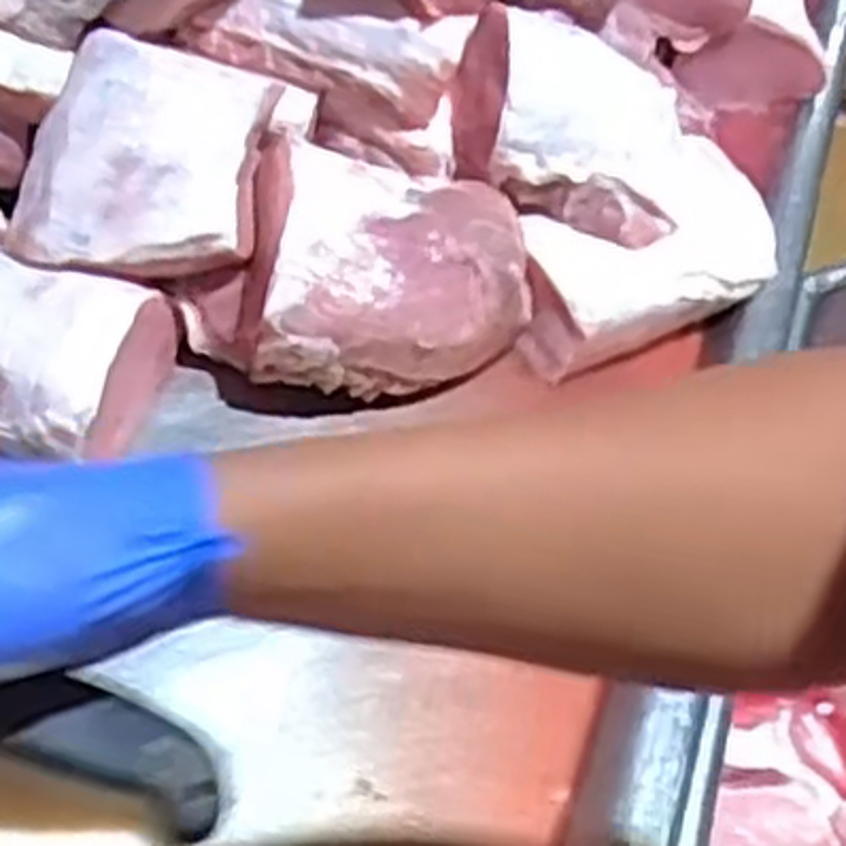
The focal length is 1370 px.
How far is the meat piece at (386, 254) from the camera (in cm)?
79.4
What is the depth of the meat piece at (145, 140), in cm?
82.4
